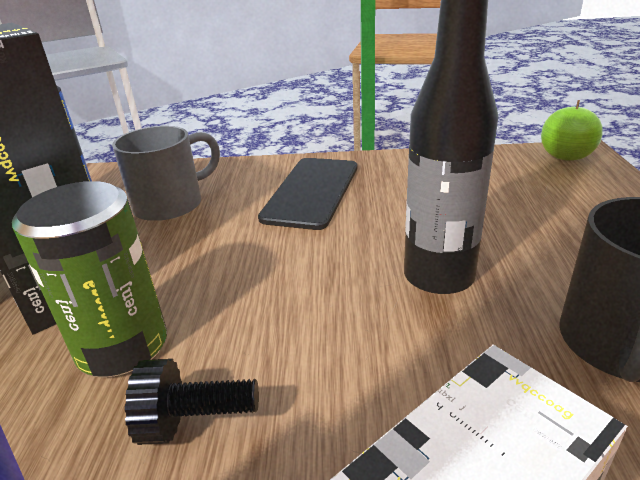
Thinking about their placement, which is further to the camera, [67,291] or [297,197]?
[297,197]

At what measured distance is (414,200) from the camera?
1.223 ft

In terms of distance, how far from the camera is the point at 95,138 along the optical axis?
2.615 m

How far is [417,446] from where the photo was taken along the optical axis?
199 mm

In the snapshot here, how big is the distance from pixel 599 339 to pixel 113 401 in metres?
0.318

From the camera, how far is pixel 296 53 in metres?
3.344

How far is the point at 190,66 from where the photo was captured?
301.9cm

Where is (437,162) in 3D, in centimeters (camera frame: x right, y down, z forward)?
(8.1, -5.3, 34.2)

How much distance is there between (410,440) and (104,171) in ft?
1.867

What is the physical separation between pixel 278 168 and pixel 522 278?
1.073 ft

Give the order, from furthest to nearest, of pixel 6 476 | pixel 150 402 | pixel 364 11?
1. pixel 364 11
2. pixel 150 402
3. pixel 6 476

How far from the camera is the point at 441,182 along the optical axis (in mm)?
349

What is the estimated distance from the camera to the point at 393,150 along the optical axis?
0.649 metres

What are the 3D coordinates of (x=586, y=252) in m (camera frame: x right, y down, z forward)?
(0.168, 0.008, 0.315)

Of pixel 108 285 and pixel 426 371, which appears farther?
pixel 426 371

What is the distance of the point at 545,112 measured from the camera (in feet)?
8.429

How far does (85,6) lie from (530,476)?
258.2 cm
